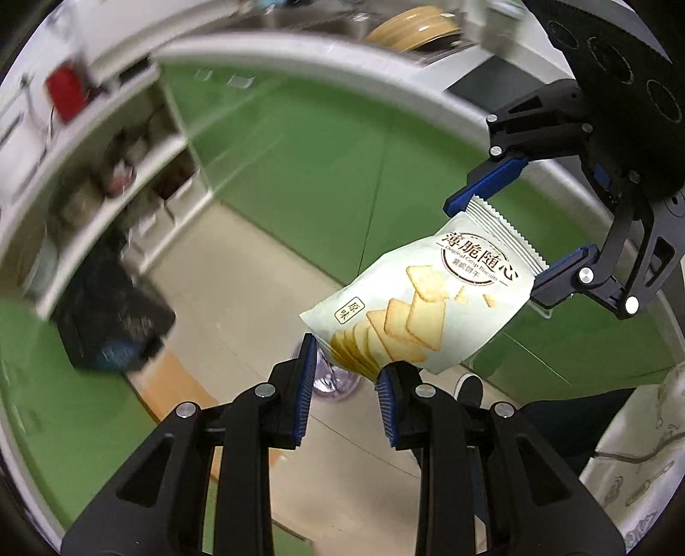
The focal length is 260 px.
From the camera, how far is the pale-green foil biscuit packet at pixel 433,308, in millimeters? roughly 101 millimeters
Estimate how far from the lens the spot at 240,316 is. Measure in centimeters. roughly 96.1 centimeters
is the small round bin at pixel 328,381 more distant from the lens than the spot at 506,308 yes
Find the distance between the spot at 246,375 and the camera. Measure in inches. roughly 34.5 inches
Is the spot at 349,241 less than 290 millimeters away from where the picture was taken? no
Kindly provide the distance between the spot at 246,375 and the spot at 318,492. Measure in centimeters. roughly 51.8 centimeters
